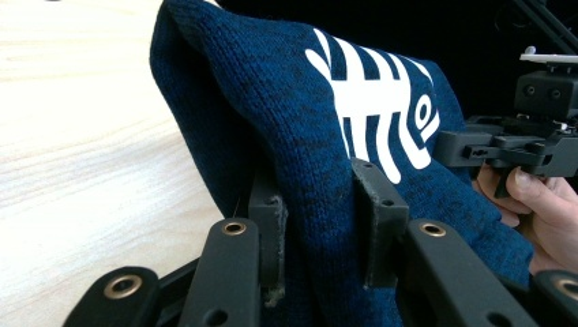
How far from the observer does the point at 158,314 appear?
59 mm

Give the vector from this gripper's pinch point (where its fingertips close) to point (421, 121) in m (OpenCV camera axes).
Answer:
(0.074, -0.032, 0.072)

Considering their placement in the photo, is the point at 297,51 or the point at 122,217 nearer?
the point at 297,51

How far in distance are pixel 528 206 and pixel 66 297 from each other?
308 mm

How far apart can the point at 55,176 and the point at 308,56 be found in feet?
0.612

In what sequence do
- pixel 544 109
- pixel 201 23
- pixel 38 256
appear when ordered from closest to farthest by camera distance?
pixel 201 23 < pixel 38 256 < pixel 544 109

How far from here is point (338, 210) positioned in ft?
0.263

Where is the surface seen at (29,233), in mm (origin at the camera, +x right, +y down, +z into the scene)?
(-144, 39, 163)

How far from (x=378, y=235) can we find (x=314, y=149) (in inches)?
1.07

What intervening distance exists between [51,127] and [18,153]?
0.092ft

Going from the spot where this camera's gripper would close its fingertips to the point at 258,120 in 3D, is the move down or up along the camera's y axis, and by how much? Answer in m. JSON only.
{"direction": "up", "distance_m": 0.018}

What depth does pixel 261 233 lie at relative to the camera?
7.4cm

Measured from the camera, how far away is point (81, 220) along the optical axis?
7.15 inches

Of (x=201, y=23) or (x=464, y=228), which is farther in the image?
(x=464, y=228)

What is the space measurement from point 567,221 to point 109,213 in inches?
12.61

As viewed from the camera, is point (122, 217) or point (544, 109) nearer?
point (122, 217)

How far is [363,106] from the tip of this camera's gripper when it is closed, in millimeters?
39

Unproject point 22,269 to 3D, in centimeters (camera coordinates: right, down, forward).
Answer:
(-13.8, 5.6, 15.3)

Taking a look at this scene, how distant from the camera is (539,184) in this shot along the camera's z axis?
20.5 centimetres

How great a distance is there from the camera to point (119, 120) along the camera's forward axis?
0.238 metres

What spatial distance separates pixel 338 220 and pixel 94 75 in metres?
0.262

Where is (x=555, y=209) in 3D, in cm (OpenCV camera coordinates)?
(19.1, 3.3, 20.8)

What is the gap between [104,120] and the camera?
0.755 ft

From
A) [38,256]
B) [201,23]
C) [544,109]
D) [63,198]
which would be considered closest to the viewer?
[201,23]

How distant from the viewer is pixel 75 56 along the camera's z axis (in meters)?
0.249

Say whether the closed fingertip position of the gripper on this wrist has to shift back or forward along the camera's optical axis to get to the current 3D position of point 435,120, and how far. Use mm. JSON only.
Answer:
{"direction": "forward", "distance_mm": 86}

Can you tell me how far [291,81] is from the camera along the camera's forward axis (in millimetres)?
81
